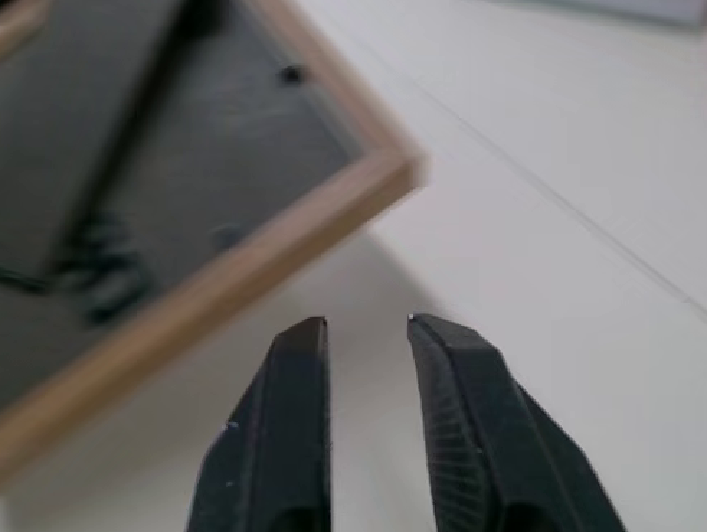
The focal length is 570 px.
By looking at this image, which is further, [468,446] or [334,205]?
[334,205]

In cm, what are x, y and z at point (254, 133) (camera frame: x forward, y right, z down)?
(15.7, -2.8, -3.7)

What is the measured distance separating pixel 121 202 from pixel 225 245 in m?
0.035

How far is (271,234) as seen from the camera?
14.7 cm

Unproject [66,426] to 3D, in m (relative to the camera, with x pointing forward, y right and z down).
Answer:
(0.149, -0.078, 0.044)

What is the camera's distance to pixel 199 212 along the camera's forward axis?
153 millimetres

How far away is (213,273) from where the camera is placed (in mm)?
147

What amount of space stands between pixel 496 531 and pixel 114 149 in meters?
0.143

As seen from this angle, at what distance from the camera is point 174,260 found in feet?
0.494

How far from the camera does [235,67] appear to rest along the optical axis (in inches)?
6.44

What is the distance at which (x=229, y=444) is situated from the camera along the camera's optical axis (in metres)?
0.066

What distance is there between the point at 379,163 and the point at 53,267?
95 mm

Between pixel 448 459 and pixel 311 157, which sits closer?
pixel 448 459

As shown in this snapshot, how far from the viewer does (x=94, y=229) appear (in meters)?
0.156

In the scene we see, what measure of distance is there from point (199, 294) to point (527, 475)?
0.340 feet

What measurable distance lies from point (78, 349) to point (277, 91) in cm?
9.0

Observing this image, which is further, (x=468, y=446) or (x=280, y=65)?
(x=280, y=65)

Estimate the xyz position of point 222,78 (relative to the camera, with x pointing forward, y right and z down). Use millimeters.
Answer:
(163, -38, -54)

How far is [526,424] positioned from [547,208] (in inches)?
8.73

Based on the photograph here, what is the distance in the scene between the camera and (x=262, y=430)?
2.55 inches

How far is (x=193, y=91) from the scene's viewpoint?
6.40 inches
